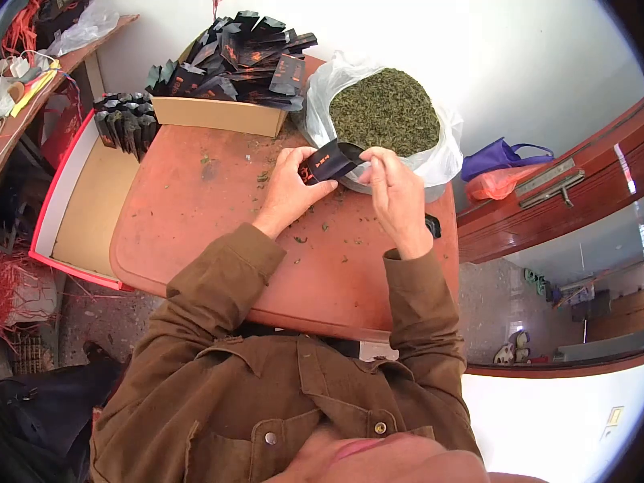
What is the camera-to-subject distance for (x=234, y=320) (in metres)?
0.33

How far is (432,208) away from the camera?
1.907 feet

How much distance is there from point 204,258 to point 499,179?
806 mm

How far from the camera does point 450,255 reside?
558mm

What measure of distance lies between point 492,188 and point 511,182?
7.9cm

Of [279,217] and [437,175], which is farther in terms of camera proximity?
[437,175]

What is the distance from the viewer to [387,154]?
277 mm

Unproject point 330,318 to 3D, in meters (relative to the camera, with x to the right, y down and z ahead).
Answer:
(0.017, 0.135, 0.423)

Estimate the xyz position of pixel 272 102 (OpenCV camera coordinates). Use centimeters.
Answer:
(-8.2, -24.1, 37.4)

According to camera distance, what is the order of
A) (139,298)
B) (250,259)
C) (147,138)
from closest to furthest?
(250,259) < (147,138) < (139,298)

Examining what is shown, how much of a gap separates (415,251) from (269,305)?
0.816 feet

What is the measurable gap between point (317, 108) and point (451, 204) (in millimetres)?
462

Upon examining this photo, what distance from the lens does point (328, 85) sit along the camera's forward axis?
1.137 ft

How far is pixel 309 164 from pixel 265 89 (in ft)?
0.60

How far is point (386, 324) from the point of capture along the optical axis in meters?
0.45

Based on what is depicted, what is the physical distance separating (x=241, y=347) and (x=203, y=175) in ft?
1.02

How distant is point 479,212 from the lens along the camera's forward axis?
2.355 ft

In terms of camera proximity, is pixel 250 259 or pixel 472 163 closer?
pixel 250 259

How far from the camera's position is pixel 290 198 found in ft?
1.11

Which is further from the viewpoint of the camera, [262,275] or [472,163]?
[472,163]

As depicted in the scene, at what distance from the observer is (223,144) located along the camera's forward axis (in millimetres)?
433

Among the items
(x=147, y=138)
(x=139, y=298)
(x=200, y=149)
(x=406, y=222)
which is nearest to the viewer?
(x=406, y=222)

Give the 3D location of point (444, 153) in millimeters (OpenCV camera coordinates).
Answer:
(246, -171, 424)
